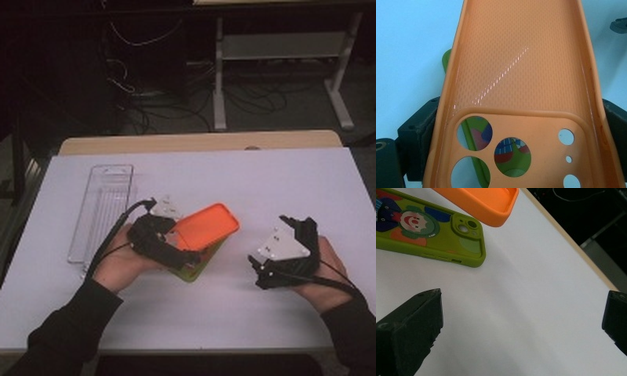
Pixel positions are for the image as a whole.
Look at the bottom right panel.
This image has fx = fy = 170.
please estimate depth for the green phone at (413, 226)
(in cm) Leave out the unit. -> 17.2
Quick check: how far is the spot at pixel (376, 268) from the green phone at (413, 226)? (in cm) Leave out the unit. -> 5.5
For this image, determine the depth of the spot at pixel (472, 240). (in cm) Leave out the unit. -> 20.4
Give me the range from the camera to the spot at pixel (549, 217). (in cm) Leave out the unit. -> 46.0
